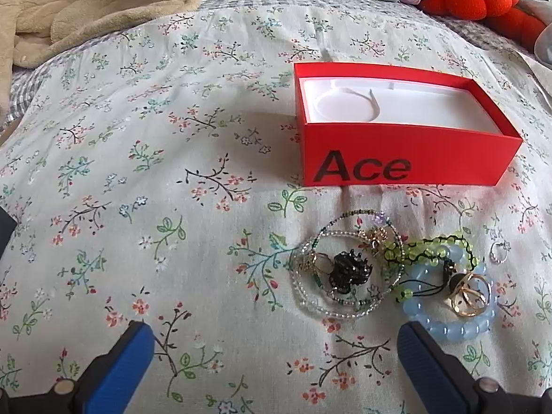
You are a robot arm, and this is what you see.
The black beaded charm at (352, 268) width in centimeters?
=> ~2.5 centimetres
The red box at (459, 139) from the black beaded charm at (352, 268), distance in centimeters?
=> ~11.8 centimetres
